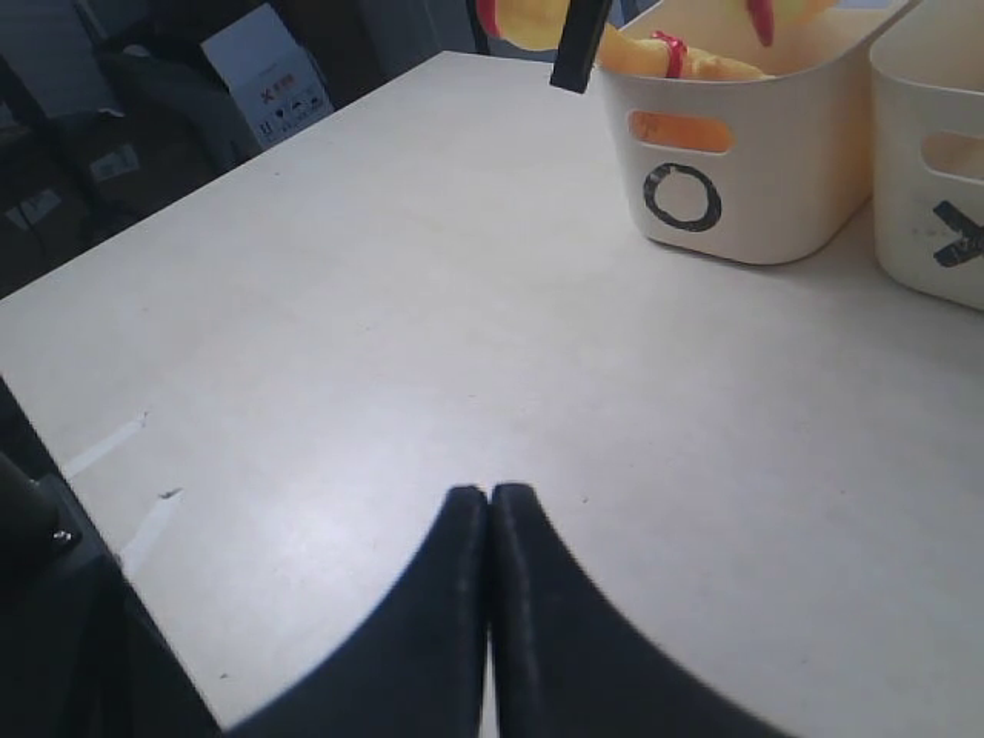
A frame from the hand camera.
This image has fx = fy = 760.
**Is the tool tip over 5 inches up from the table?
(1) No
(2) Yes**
2

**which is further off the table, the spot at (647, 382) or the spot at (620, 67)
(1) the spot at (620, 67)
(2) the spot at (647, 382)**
1

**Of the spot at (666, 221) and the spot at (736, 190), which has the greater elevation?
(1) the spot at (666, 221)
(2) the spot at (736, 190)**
2

